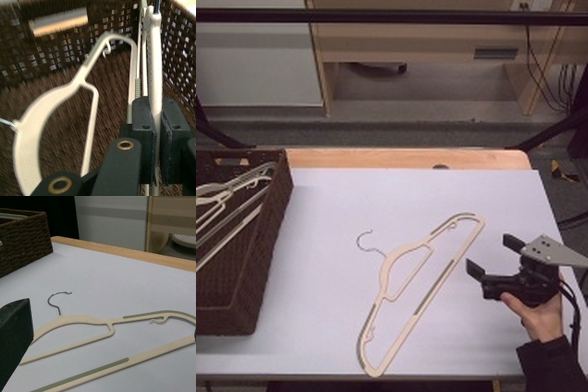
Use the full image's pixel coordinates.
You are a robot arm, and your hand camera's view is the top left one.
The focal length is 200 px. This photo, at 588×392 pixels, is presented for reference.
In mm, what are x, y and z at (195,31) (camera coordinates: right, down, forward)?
(112, -77, 217)

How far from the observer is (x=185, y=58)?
24.9 centimetres

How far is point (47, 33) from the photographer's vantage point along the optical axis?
292 millimetres

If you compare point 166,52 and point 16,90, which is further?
point 16,90

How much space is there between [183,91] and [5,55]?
250 millimetres

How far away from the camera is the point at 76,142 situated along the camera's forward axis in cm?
26.6

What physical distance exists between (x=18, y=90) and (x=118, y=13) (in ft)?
0.623

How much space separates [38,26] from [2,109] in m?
0.125

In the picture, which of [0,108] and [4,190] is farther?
[0,108]

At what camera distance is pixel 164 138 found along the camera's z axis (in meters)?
0.079

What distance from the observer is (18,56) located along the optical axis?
0.300 meters

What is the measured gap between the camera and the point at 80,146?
262 millimetres

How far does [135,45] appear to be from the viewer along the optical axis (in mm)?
349

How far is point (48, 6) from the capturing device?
0.874 feet

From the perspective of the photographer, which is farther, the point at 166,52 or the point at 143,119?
the point at 166,52

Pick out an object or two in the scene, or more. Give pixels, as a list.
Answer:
- cream hanger [154, 60]

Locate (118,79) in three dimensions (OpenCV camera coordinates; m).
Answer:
(0.034, -0.030, 0.319)

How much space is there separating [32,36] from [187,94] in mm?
227
